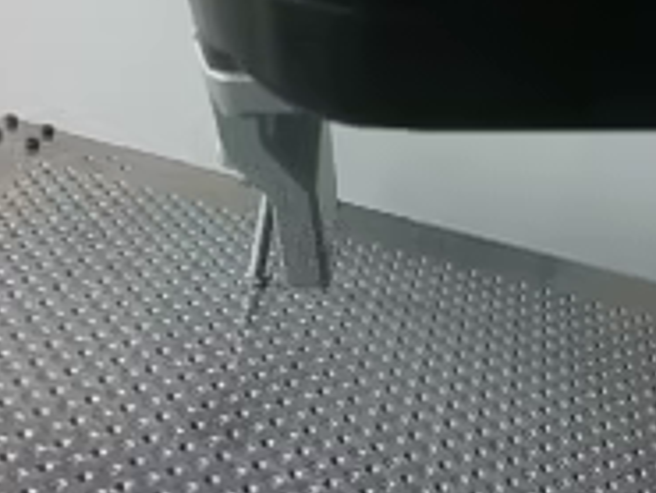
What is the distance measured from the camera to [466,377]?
0.700 m

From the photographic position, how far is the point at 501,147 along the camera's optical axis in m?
1.334

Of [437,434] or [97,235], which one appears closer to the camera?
[437,434]

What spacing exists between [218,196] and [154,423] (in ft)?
0.954

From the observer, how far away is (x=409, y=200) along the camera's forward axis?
54.83 inches

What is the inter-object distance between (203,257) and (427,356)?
0.585 ft

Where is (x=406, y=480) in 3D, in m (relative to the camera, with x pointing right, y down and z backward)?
(0.044, 0.131, -0.603)

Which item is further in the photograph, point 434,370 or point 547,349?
point 547,349

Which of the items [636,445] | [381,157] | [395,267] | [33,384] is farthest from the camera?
[381,157]

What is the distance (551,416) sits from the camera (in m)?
0.679

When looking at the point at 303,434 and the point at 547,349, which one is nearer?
the point at 303,434

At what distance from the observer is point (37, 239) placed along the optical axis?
755mm

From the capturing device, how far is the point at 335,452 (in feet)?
2.008

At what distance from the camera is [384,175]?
138.4cm

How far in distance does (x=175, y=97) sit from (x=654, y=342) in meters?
0.793

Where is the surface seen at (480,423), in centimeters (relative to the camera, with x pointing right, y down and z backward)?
(9.4, 10.9, -65.9)

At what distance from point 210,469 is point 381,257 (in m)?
0.286

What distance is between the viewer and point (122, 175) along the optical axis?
865 millimetres

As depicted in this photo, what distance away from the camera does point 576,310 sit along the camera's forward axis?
808 millimetres

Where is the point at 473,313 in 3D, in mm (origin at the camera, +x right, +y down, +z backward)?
(105, 49, -776)

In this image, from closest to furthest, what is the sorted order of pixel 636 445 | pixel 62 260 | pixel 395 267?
pixel 636 445 → pixel 62 260 → pixel 395 267

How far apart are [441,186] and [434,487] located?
2.648 feet
